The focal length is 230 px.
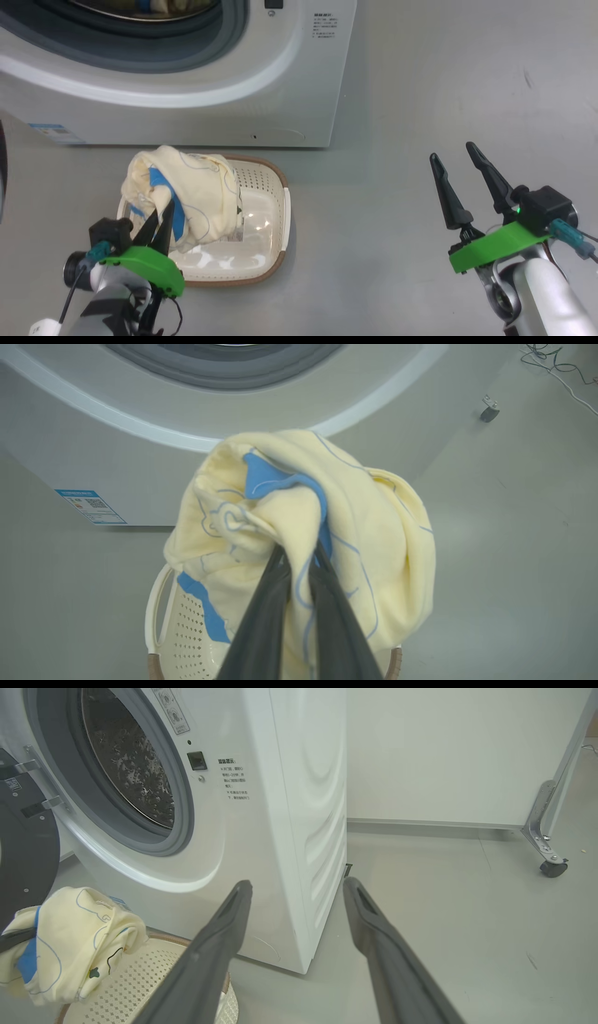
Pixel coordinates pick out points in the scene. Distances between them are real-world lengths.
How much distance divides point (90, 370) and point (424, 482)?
0.703 m

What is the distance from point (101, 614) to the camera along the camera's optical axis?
14.97 inches

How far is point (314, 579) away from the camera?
79 millimetres

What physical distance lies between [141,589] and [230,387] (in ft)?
1.270

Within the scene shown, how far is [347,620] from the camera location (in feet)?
0.206

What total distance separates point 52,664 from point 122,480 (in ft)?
1.039

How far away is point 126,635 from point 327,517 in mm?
450

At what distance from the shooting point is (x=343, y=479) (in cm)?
11.4

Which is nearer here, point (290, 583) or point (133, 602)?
point (290, 583)

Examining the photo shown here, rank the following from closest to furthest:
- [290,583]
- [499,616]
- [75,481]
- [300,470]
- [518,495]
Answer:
[290,583] < [300,470] < [75,481] < [499,616] < [518,495]

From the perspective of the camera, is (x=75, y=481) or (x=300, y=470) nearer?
(x=300, y=470)

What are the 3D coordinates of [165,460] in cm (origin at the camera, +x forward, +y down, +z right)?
(30.5, -6.3, -17.8)

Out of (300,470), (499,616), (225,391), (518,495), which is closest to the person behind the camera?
(300,470)

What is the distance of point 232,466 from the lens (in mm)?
119

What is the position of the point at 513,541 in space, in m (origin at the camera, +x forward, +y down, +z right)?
(0.567, 0.085, 0.549)

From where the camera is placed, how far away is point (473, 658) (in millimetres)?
402

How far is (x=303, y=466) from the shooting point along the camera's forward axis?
0.341ft

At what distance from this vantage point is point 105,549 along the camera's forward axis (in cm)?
43.9

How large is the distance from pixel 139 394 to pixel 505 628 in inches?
28.32

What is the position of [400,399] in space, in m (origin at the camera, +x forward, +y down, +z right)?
(0.250, -0.120, 0.112)

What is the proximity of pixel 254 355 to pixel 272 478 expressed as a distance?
0.189 metres

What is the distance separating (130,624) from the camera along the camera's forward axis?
1.238 feet

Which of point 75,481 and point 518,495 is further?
point 518,495
